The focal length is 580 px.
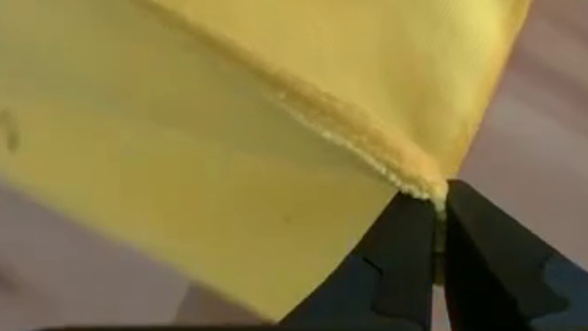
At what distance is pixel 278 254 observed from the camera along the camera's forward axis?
0.687 ft

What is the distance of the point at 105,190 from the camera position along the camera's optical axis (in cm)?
22.2

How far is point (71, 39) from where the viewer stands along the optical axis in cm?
21.7

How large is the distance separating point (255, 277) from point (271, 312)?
0.046 ft

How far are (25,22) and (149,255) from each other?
96mm

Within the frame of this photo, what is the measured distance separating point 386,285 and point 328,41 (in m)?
0.140

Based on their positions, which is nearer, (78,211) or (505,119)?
(505,119)

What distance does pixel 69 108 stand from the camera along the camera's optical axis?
0.221 meters

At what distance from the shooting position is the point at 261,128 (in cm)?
20.5

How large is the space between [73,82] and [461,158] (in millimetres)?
142

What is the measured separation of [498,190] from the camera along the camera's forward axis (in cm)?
19.4

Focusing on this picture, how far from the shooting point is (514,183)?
192mm

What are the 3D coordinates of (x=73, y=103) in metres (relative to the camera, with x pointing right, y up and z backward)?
(-0.078, 0.023, -0.220)

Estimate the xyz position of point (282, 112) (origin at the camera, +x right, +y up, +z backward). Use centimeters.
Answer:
(-0.3, 1.9, -20.2)

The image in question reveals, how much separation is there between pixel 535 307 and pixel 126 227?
184mm

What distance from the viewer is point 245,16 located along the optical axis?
0.658ft

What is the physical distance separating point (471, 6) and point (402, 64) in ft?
0.101

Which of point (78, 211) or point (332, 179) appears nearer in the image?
point (332, 179)

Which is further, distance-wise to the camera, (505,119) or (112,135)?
(112,135)

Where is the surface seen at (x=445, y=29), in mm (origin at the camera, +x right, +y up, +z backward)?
(51, 46, -185)

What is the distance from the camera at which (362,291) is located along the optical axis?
0.066m
